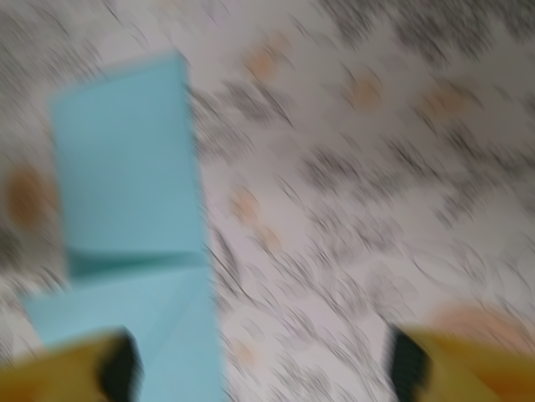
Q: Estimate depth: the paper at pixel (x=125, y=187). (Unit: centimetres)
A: About 21 centimetres
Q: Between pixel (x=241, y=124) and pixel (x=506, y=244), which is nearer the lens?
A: Pixel (x=506, y=244)
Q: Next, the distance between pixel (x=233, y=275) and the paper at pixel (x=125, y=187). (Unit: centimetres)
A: About 8 centimetres
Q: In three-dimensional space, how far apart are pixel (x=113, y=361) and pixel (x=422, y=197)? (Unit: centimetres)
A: About 11 centimetres
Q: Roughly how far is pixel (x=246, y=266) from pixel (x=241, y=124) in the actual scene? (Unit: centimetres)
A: About 6 centimetres
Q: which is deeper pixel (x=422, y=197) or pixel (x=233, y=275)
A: Pixel (x=233, y=275)
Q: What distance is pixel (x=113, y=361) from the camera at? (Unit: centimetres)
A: About 8 centimetres
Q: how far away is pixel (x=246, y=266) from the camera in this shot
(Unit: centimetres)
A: About 18 centimetres
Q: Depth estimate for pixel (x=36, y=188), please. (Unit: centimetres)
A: About 24 centimetres
